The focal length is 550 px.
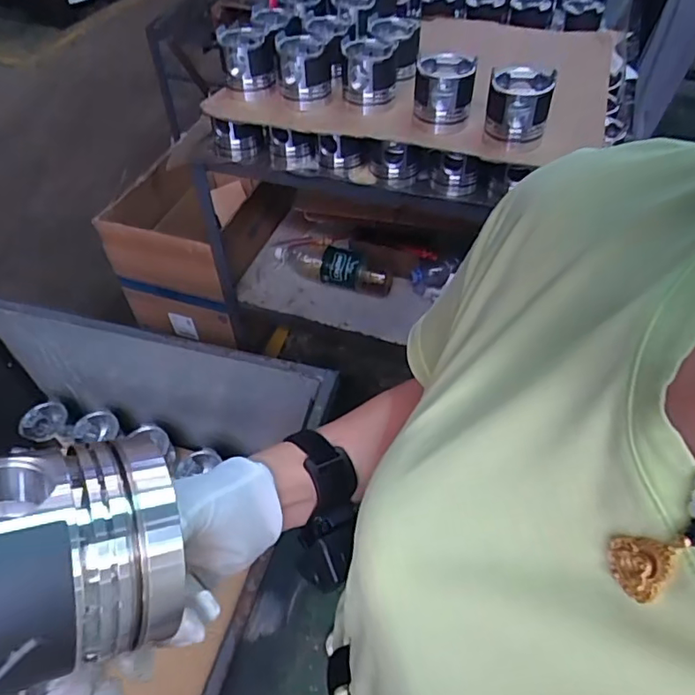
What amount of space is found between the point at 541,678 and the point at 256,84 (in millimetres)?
1065

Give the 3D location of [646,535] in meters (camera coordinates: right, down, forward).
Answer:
(0.098, 0.062, 0.181)

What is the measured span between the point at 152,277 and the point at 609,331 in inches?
57.12

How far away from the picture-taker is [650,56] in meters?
1.80

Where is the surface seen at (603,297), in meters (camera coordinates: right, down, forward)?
(0.103, -0.020, 0.220)

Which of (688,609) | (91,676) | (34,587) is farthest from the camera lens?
(91,676)

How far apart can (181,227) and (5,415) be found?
65.6 cm

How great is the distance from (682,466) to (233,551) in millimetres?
251

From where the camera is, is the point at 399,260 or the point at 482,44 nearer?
the point at 482,44

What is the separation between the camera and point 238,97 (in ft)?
3.37

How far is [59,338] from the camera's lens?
1.08 meters

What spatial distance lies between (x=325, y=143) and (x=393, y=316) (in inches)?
18.91

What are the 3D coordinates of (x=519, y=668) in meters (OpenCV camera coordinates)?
(0.062, 0.117, 0.200)

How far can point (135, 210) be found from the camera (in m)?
1.48

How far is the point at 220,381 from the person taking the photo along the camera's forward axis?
1061 mm

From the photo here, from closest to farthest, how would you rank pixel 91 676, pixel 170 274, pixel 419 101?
pixel 91 676 < pixel 419 101 < pixel 170 274

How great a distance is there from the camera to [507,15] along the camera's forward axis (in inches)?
53.16

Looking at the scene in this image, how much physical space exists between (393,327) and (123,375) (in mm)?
622

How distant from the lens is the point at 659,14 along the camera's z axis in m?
1.67

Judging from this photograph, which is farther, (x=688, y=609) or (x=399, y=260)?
(x=399, y=260)

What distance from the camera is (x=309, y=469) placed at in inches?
14.98

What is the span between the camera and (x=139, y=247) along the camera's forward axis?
1423 mm

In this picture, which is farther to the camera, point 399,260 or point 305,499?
point 399,260
